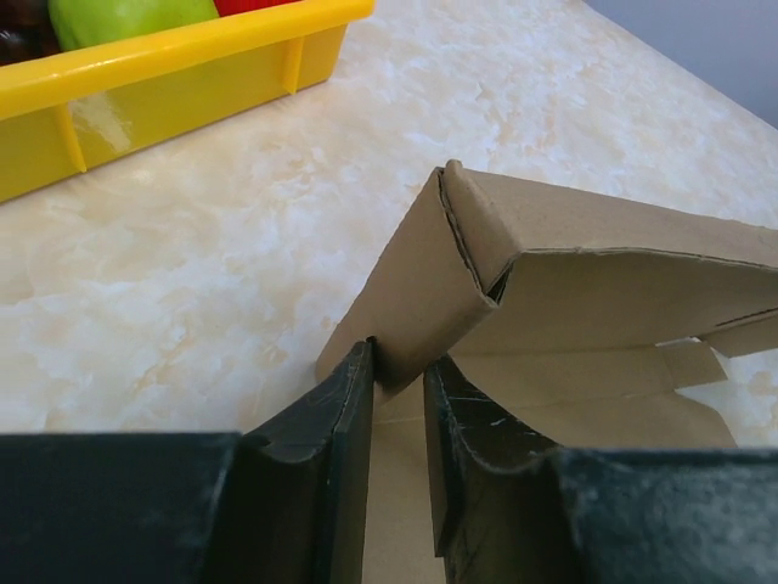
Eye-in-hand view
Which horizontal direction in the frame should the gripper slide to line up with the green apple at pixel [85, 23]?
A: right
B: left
B
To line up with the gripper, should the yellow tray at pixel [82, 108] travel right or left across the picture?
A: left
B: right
B
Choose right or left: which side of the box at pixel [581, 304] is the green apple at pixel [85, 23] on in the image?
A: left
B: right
A
